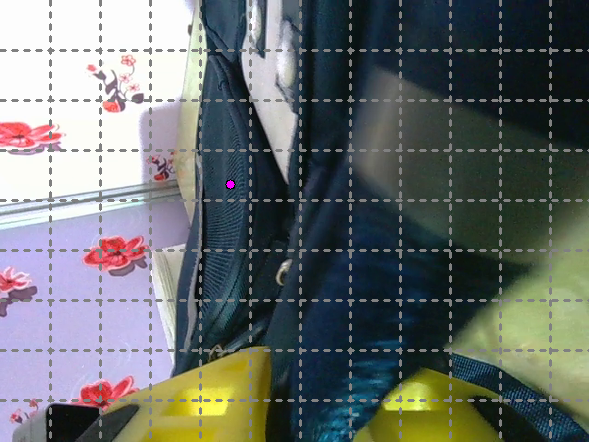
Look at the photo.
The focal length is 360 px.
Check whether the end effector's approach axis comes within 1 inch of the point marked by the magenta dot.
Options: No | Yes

No

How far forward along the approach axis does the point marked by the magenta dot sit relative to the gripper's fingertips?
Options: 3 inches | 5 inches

5 inches

